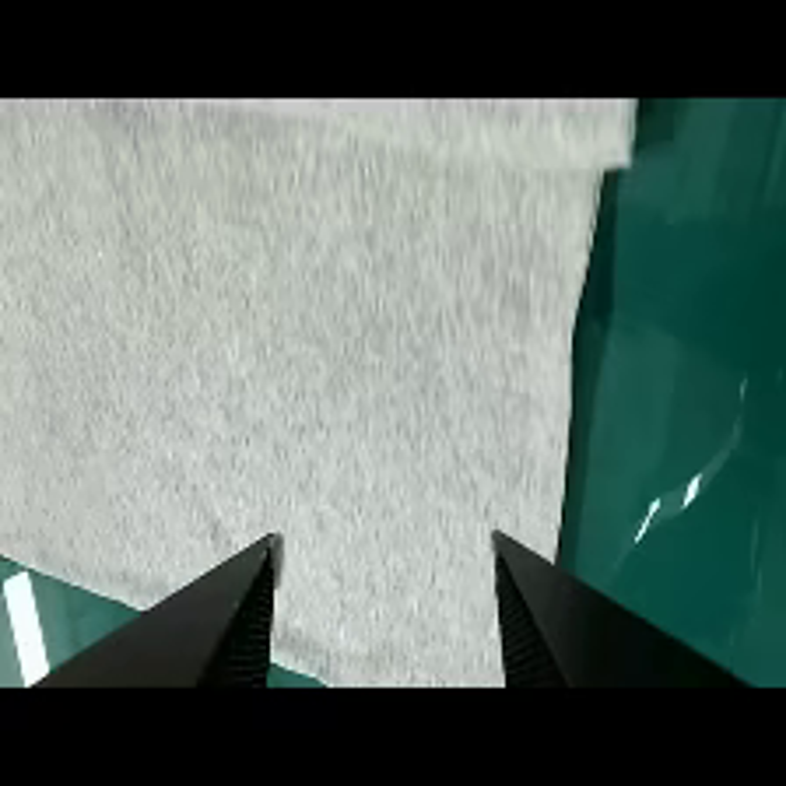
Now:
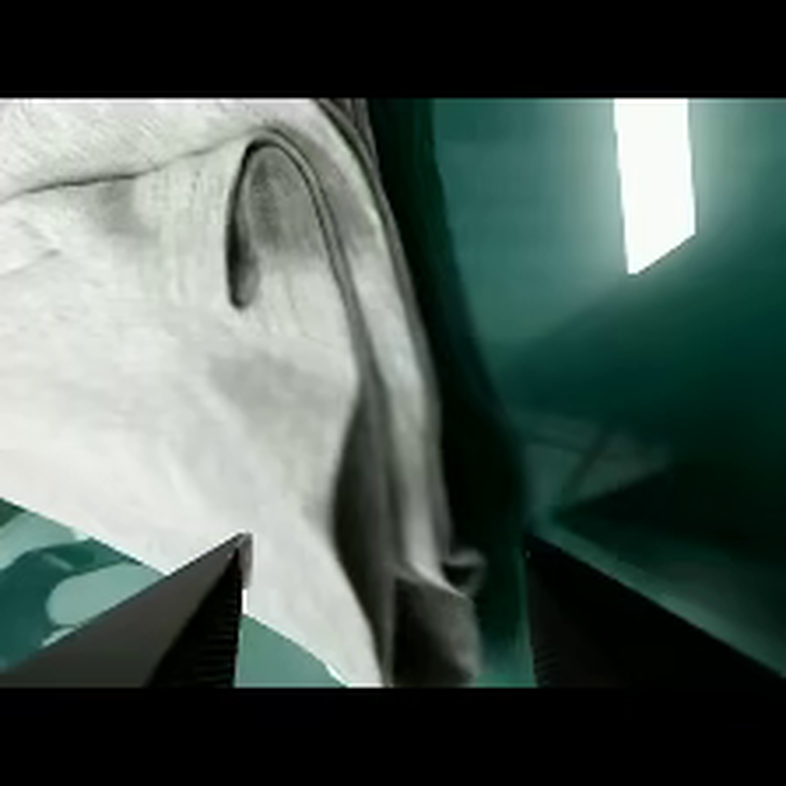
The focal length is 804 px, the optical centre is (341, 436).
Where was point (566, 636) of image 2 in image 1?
on the gripper
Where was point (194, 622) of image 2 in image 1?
on the gripper
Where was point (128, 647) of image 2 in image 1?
on the gripper
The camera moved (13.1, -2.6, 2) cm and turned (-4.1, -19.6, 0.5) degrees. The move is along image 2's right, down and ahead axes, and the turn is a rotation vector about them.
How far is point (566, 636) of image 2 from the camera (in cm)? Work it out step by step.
In image 1: it moves with the camera, so can't triangulate
Estimated depth ≈ 14.2 cm
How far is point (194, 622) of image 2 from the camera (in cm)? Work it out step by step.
In image 1: it moves with the camera, so can't triangulate
Estimated depth ≈ 12.6 cm
